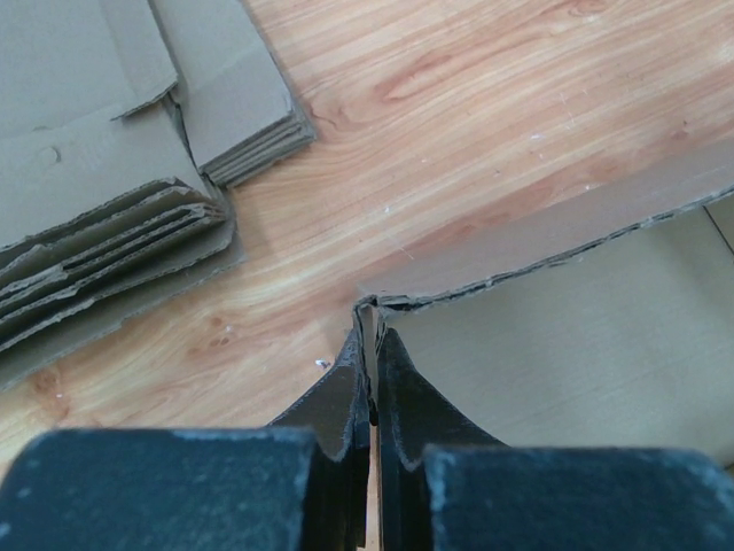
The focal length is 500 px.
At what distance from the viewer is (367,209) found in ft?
0.891

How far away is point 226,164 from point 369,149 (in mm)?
80

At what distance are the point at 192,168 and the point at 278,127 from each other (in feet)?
0.152

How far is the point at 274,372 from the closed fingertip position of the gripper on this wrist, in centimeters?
11.9

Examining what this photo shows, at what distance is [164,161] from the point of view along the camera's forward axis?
0.244 metres

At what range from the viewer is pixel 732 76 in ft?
0.921

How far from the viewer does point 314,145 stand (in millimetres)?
282

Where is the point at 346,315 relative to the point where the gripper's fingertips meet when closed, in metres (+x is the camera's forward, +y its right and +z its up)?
(0.109, -0.013, -0.002)

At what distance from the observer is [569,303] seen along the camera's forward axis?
0.808 ft

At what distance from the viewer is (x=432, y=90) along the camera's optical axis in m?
0.287

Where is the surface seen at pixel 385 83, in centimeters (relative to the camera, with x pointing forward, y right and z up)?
(28.9, 1.1, 11.2)

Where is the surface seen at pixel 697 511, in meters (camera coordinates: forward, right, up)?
(0.031, 0.021, -0.015)

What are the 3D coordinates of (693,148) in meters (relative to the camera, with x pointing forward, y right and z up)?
(0.271, 0.183, 0.071)

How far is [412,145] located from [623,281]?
13.4cm

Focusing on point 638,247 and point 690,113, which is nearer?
point 638,247

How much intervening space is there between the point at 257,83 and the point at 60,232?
116 mm

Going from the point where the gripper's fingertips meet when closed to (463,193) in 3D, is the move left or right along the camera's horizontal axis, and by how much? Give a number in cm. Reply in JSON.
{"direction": "right", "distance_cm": 5.0}

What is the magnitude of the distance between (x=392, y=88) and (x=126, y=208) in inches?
6.50

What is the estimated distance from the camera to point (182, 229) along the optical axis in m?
0.206

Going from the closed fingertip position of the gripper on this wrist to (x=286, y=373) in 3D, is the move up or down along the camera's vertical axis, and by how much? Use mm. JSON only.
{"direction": "down", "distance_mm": 31}

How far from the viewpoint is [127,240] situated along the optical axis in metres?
0.201

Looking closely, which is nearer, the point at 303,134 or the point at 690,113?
the point at 303,134

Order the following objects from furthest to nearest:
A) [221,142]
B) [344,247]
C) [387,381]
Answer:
1. [344,247]
2. [221,142]
3. [387,381]

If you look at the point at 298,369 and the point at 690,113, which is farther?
the point at 690,113

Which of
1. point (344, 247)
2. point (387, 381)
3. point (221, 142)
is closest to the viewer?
point (387, 381)

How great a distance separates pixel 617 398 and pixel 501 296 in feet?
0.244

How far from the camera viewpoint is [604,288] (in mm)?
248
